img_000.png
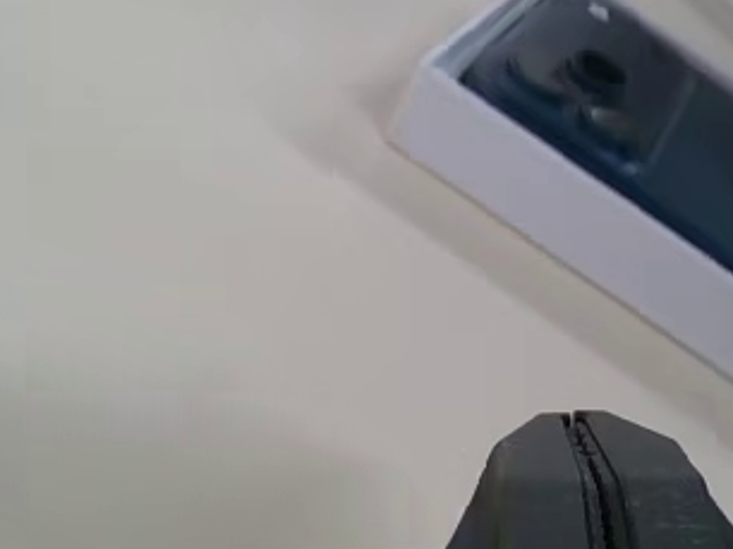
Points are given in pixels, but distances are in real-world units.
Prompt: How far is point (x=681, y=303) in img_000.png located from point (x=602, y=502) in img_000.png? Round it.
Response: Around 0.13 meters

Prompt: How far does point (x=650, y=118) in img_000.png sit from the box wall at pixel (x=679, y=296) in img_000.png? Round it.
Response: Around 0.05 meters

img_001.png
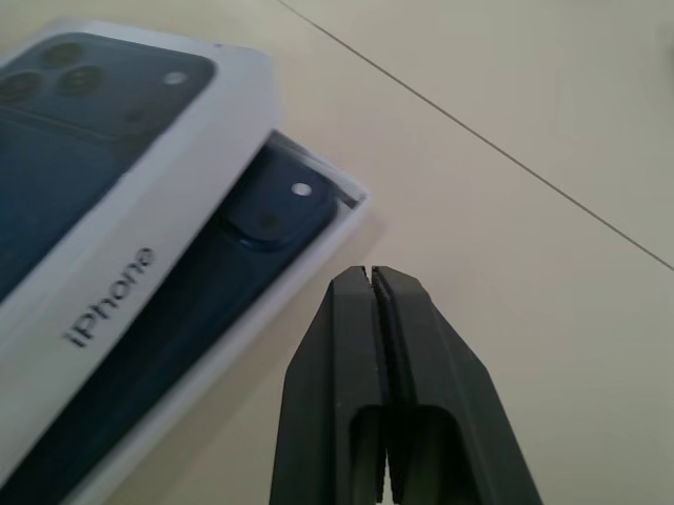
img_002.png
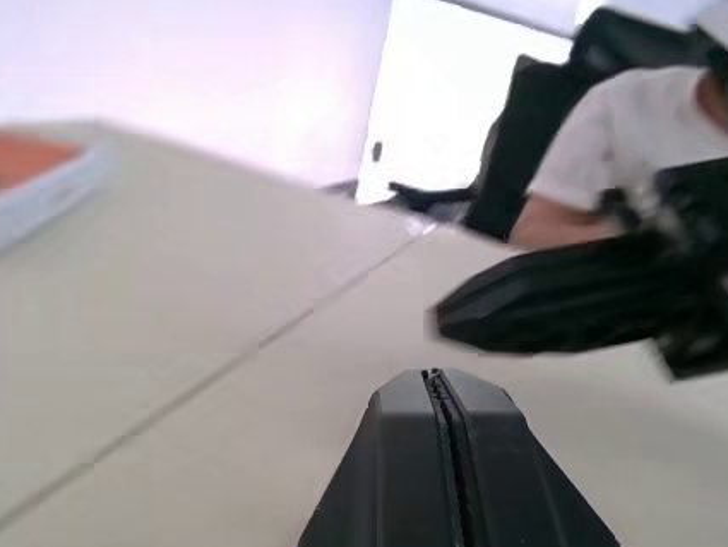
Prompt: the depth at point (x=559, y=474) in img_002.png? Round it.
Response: Around 0.07 meters

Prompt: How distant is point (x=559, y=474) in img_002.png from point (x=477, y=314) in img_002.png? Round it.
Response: Around 0.11 meters

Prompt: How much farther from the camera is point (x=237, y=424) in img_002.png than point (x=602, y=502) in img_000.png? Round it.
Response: 0.21 meters

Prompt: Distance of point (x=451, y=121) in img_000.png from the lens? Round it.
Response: Around 0.19 meters

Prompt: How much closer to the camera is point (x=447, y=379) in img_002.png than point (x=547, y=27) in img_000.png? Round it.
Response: 0.13 meters

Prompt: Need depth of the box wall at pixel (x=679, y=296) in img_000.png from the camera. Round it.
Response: Around 0.19 meters

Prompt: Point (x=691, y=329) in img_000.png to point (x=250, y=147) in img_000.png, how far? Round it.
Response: Around 0.10 meters

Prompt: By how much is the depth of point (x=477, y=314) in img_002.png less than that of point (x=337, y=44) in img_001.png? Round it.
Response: 0.09 meters

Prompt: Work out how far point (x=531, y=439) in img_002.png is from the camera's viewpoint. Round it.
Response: Around 0.07 meters

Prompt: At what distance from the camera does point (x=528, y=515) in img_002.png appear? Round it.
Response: Around 0.06 meters

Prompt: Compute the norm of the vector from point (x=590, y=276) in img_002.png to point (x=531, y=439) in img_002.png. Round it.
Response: Around 0.12 meters

